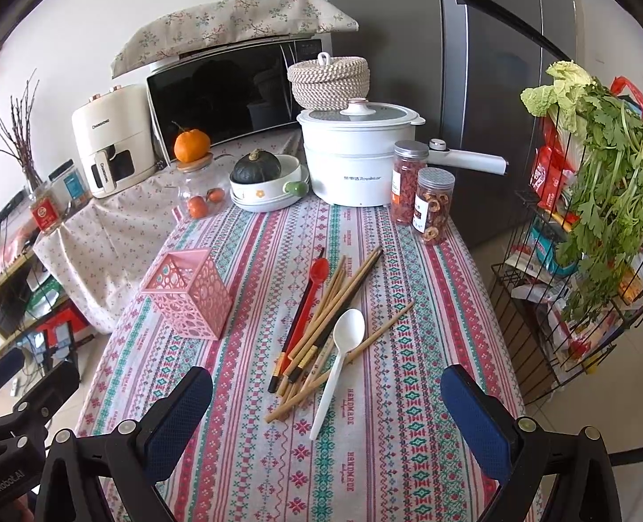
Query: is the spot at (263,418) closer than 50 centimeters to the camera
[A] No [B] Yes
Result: B
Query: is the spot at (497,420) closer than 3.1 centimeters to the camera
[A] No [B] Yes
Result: A
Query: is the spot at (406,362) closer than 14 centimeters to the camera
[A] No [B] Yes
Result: A
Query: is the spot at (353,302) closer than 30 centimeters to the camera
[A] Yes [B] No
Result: B
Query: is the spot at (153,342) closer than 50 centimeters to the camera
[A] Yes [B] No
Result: A
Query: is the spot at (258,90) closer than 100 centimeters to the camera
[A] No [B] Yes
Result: B
